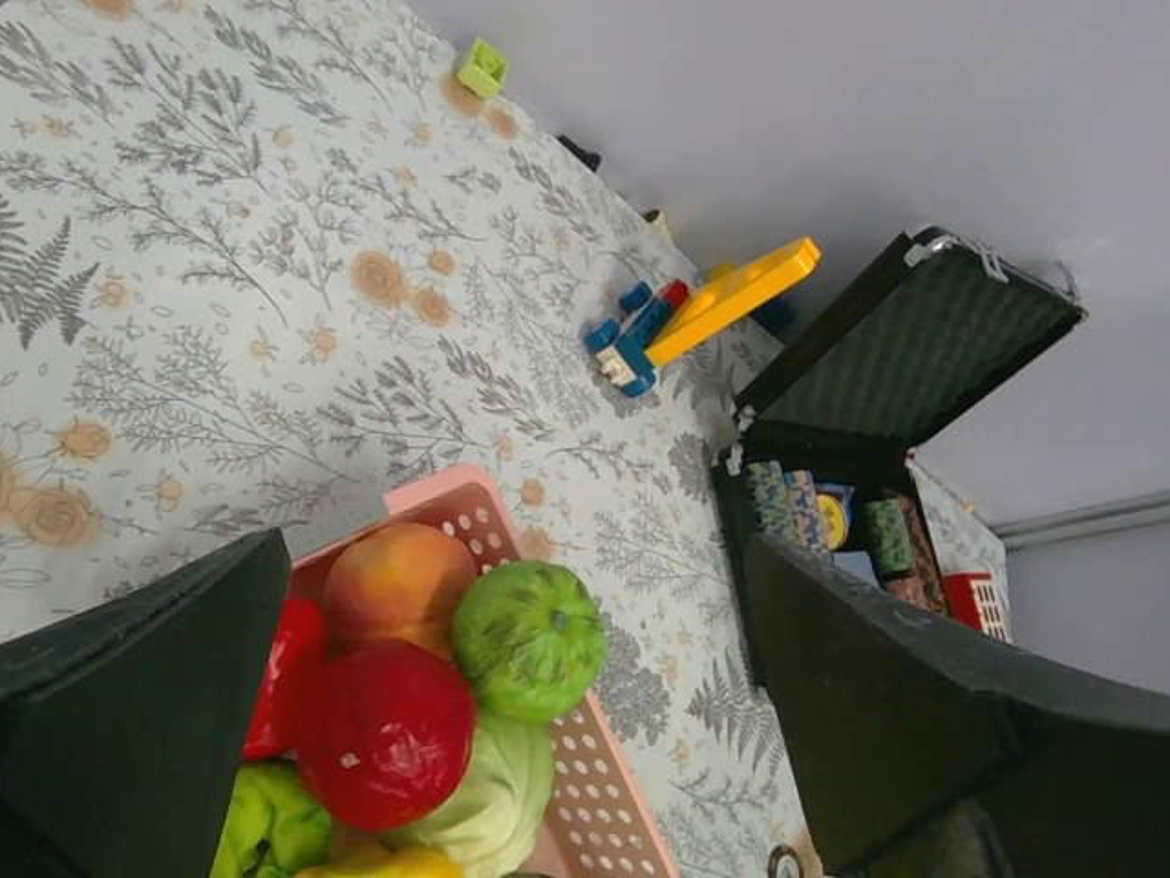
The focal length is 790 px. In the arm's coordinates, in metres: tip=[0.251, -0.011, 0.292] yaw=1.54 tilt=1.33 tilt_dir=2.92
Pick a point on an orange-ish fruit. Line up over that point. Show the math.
Orange-ish fruit: pixel (399, 577)
Spot straight below the gripper: (145, 675)
Gap right in the picture ~ 0.089 m
Gap up in the picture ~ 0.045 m
Picture right, in the arm's axes = (cos(yaw), sin(yaw)) = (cos(1.54), sin(1.54)) = (0.031, 1.000)
Picture up, in the arm's axes = (-sin(yaw), cos(yaw)) = (-1.000, 0.031)
Move = gap right * picture right + gap up * picture up = 0.089 * (0.031, 1.000) + 0.045 * (-1.000, 0.031) = (-0.042, 0.090) m
Goal = tip + move = (0.251, -0.011) + (-0.042, 0.090) = (0.209, 0.079) m
Length of the move = sqrt((-0.042)**2 + 0.090**2) = 0.099 m
Lined up to begin with (within 0.02 m)? 0.099 >= 0.02, so no
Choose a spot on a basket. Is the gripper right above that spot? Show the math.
Basket: pixel (598, 836)
Spot straight below the gripper: (145, 675)
Gap right in the picture ~ 0.239 m
Gap up in the picture ~ -0.075 m
Picture right, in the arm's axes = (cos(yaw), sin(yaw)) = (cos(1.54), sin(1.54)) = (0.031, 1.000)
Picture up, in the arm's axes = (-sin(yaw), cos(yaw)) = (-1.000, 0.031)
Move = gap right * picture right + gap up * picture up = 0.239 * (0.031, 1.000) + (-0.075) * (-1.000, 0.031) = (0.082, 0.237) m
Goal = tip + move = (0.251, -0.011) + (0.082, 0.237) = (0.333, 0.226) m
Length of the move = sqrt(0.082**2 + 0.237**2) = 0.251 m
Lined up (within 0.02 m)? 0.251 >= 0.02, so no
